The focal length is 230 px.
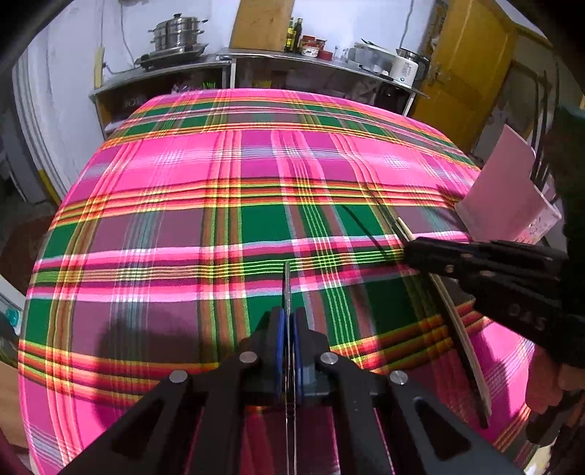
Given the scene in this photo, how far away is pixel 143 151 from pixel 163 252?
0.524 ft

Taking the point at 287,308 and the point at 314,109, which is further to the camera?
the point at 314,109

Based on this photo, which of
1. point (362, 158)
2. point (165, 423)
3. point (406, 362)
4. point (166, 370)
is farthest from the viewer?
point (362, 158)

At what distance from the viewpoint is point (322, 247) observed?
161mm

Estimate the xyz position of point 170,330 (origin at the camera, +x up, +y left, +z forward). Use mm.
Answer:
(-43, 69, 112)

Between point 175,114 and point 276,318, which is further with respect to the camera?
point 175,114

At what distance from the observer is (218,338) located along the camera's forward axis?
0.115 m

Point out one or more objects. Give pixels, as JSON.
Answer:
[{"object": "pink plastic holder", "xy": [506, 190]}]

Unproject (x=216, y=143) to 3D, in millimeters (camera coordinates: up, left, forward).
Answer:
(125, 82, 219)

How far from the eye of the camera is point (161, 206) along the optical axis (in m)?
0.158

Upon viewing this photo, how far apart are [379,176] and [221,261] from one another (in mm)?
193

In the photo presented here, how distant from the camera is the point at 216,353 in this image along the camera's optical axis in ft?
0.362

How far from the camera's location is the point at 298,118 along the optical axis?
285 millimetres

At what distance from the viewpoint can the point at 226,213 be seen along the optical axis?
0.165 metres

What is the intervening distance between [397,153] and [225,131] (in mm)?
239

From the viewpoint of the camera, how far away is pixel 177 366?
10.1cm

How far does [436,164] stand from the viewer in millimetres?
297

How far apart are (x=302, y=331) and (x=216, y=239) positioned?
0.295 feet
